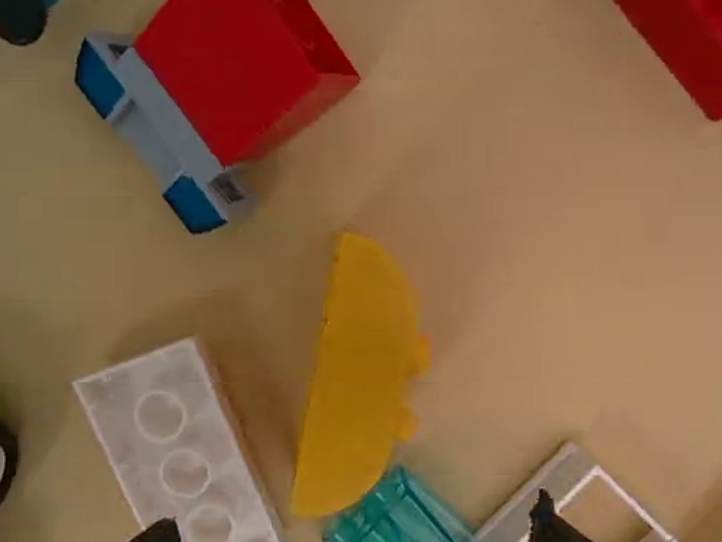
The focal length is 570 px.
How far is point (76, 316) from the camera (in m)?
0.149
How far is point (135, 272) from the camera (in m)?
0.148
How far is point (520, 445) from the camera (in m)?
0.160
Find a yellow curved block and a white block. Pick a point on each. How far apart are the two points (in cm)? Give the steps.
Yellow curved block: pixel (372, 346), depth ~ 12.6 cm
White block: pixel (156, 407), depth ~ 14.1 cm
Gap across the image ~ 5.5 cm
Depth gap = 14.1 - 12.6 = 1.5 cm
Total distance = sqrt(gap across the image**2 + depth gap**2) = sqrt(5.5**2 + 1.5**2) = 5.7 cm
